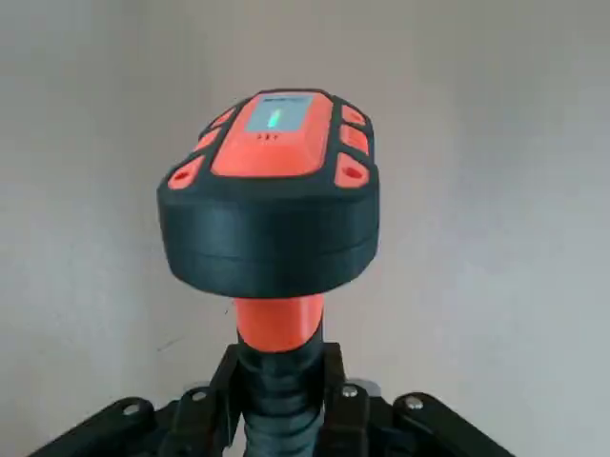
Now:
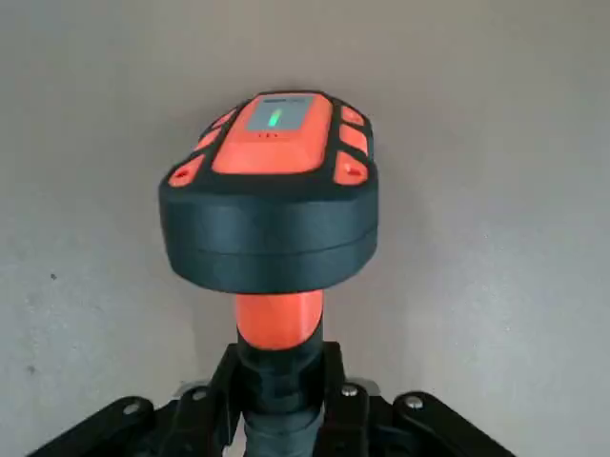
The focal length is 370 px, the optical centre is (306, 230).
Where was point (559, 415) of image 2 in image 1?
[443, 313]
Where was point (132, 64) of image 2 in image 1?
[199, 118]
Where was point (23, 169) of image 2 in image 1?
[138, 178]
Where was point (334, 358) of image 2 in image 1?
on the gripper
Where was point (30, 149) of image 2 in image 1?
[142, 166]
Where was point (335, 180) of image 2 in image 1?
moved
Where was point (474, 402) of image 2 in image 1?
[395, 307]
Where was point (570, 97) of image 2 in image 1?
[444, 134]
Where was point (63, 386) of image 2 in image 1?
[161, 300]
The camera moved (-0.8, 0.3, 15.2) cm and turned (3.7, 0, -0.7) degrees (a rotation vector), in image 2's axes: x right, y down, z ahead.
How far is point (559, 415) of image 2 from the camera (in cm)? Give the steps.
Same point in image 1: (443, 313)
Lens distortion: small
With the camera's turn undone = (443, 313) rotated by (-3.7, 0, 0.7) degrees = (444, 340)
Parallax in x = 444 − 559 = -115 px
Pixels from centre = 444 − 306 = 138 px
Depth = (focal length × move right − pixels from centre × move ahead) ÷ parallax = (370 × (-0.8) − 138 × 15.2) ÷ (-115) = (-296 − 2097.6) ÷ (-115) = -2393.6 ÷ (-115) = 20.8 cm
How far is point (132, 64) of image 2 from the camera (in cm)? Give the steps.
Same point in image 1: (199, 118)
Lens distortion: small
With the camera's turn undone = (199, 118) rotated by (-3.7, 0, 0.7) degrees = (202, 142)
Parallax in y = 142 − 64 = 78 px
Pixels from centre = 142 − 230 = -88 px
Depth = (focal length × move down − pixels from centre × move ahead) ÷ parallax = (370 × 0.3 − (-88) × 15.2) ÷ 78 = (111 − (-1337.6)) ÷ 78 = 1448.6 ÷ 78 = 18.6 cm
